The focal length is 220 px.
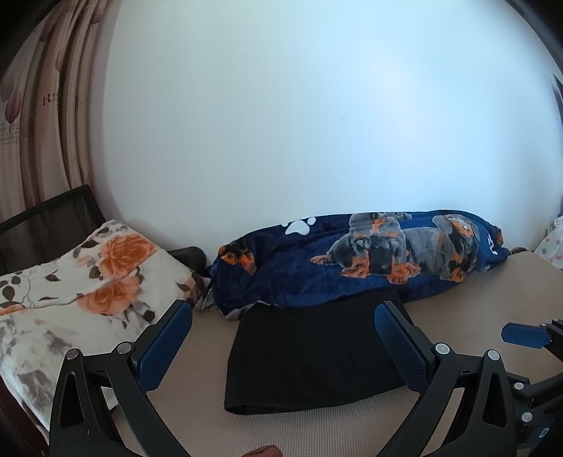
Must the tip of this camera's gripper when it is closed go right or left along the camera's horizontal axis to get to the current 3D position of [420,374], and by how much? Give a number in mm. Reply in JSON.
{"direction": "right", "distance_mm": 52}

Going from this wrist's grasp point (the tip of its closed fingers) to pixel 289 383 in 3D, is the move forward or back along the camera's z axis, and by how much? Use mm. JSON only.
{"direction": "forward", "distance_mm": 120}

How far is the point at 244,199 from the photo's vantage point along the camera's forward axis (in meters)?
0.548

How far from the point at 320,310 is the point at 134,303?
388 millimetres

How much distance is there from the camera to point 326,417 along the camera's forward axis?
0.208 metres

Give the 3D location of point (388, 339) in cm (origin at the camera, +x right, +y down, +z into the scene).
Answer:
(5.2, 4.9, 8.7)

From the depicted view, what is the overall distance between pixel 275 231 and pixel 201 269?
255 millimetres

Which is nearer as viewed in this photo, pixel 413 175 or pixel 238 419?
pixel 238 419

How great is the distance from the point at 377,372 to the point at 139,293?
49.0 cm

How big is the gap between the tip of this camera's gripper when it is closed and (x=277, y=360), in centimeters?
22.1

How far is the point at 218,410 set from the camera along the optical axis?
0.231m

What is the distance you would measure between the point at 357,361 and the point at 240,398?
178 millimetres

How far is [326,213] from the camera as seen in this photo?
1.768 feet

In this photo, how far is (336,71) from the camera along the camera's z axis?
0.410 meters

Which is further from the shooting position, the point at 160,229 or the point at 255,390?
the point at 160,229

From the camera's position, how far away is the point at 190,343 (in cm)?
37.6

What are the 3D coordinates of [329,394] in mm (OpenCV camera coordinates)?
(63, 207, 227)

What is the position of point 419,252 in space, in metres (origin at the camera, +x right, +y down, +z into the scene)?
(0.295, 0.029, 0.395)

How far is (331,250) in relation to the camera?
17.66 inches

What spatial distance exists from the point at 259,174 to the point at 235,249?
7.67 inches

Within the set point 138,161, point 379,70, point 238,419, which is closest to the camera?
point 238,419

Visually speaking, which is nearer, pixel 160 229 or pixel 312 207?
pixel 312 207

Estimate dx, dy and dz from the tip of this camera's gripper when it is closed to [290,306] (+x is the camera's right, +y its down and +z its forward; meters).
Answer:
(0.017, 0.099, 0.280)

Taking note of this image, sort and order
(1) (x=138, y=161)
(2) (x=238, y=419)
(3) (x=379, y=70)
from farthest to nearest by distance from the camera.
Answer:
(1) (x=138, y=161) → (3) (x=379, y=70) → (2) (x=238, y=419)

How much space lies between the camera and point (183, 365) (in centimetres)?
31.9

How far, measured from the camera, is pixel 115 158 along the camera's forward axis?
540 mm

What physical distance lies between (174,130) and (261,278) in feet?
1.550
